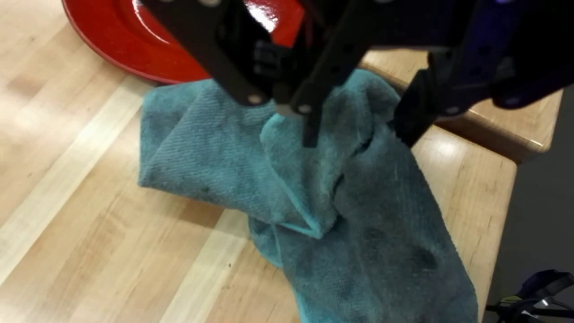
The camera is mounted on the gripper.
Camera-to-pixel (184, 171) range? A rough figure will do.
~178 millimeters
In terms of depth, which comes first from the camera: pixel (174, 212) or pixel (222, 150)?
pixel (222, 150)
How far is pixel (199, 182) from me, looking through this camera? A rough figure will do.
~179 millimeters
Tell me: pixel (254, 150) or pixel (138, 89), which is nearer the camera?
pixel (254, 150)
Please report the distance between the lens and pixel (228, 220). A rough figure will do.
~227 millimeters
